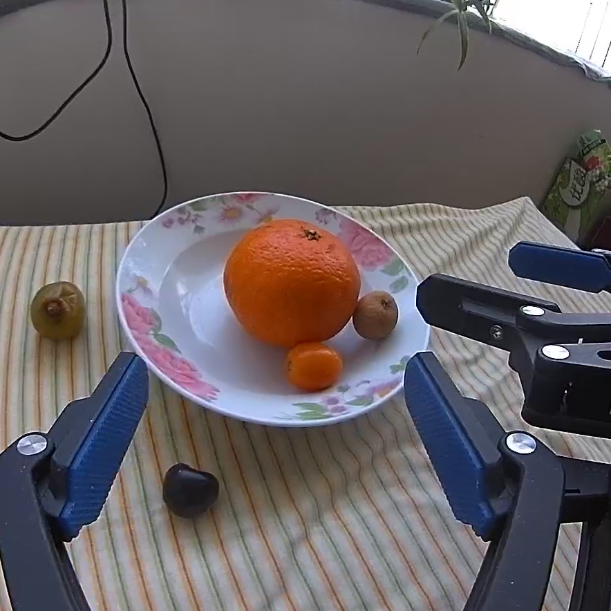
Operator: Would making a life-size cutout of the big orange @ 290,277 as large as the green fruit @ 60,303 really is require scaling it down?
Robot: yes
Operator: If the arm must approach the green fruit @ 60,303 from the side without crossing over the big orange @ 290,277 in the image, should it come from the left or right?
Robot: left
Operator: Along the camera's left-right direction, which way would the green fruit @ 60,303 have to move to get closer to the big orange @ 290,277: right or left?
Robot: right
Operator: Suppose the floral plate @ 179,321 and the green fruit @ 60,303 traded containers that were each made to measure. Which would end up with spare room, the green fruit @ 60,303 or the floral plate @ 179,321?
Robot: the green fruit
